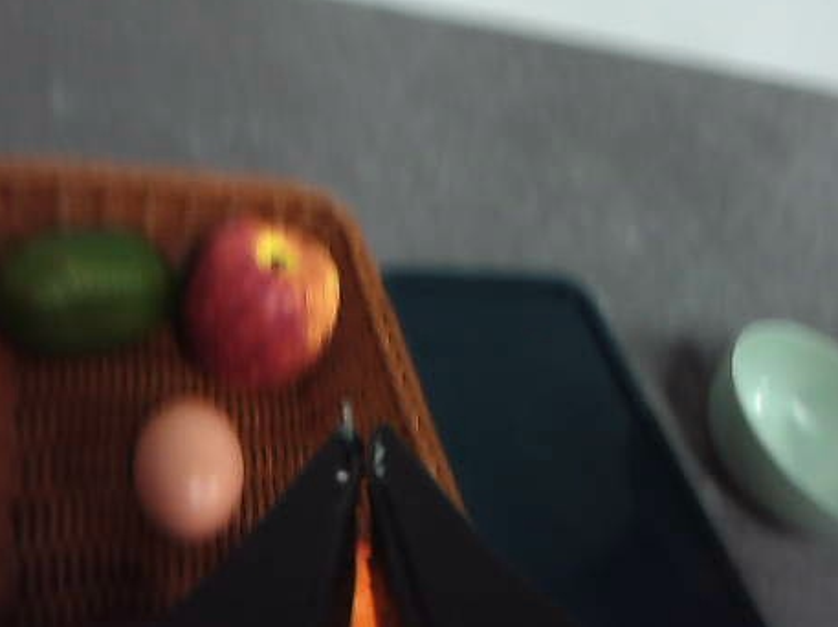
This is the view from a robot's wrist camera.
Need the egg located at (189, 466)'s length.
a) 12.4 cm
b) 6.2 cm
b
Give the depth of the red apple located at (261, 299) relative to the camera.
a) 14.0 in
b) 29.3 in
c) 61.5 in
a
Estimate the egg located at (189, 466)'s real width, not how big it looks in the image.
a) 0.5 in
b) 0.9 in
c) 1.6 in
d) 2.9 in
c
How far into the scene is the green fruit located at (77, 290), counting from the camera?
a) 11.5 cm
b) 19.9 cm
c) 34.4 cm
c
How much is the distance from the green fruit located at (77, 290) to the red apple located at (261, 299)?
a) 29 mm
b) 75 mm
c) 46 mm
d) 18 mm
b
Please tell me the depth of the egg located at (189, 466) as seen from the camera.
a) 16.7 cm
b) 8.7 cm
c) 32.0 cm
c
